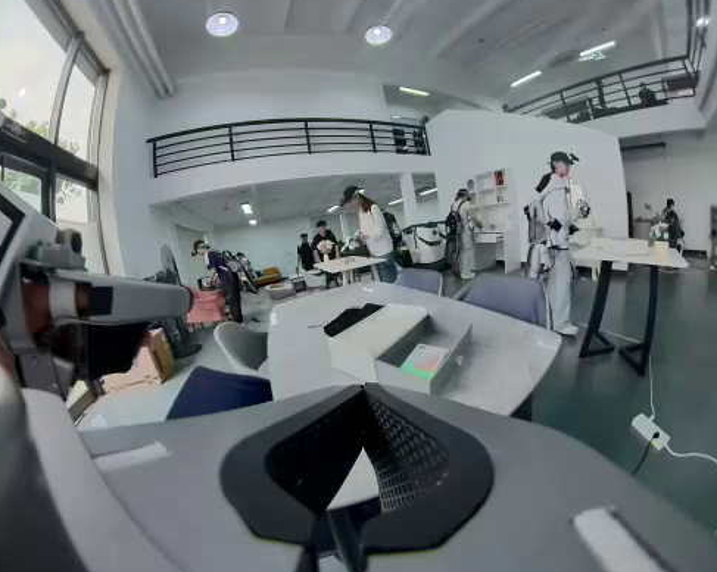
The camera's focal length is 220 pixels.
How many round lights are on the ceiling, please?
There are two round lights on the ceiling.
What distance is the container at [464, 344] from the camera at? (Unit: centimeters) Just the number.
46.5
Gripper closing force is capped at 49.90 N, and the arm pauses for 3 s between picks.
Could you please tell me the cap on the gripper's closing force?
49.90 N
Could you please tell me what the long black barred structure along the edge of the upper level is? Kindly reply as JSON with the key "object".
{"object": "railing"}
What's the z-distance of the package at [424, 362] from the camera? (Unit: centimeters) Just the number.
42.9
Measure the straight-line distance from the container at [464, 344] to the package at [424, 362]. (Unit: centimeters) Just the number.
11.3
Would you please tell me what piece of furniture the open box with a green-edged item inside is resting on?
On the grey table
